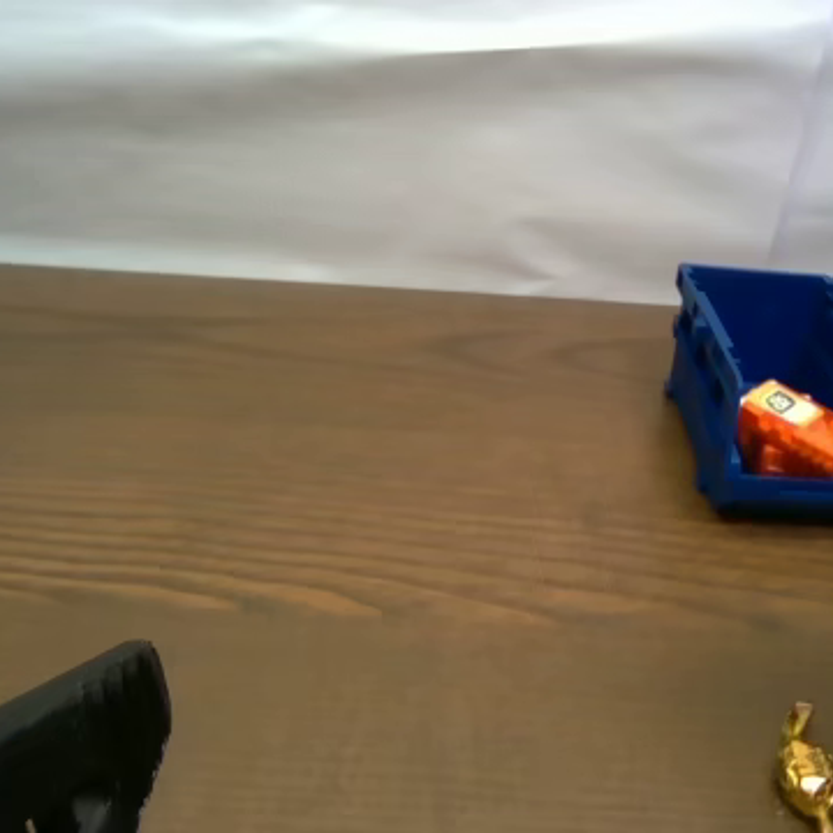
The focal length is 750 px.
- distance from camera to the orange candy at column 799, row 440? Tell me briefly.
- About 382 millimeters from the camera.
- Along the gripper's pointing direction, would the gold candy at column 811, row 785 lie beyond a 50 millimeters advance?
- yes
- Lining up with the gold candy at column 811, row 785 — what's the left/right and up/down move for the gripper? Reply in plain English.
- 96 millimeters to the right and 154 millimeters down to line up with the gold candy at column 811, row 785.
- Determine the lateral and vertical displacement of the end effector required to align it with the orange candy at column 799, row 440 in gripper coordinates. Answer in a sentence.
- In the gripper's frame, pointing the fingers straight at the orange candy at column 799, row 440 calls for a shift of 128 millimeters to the right and 107 millimeters down.
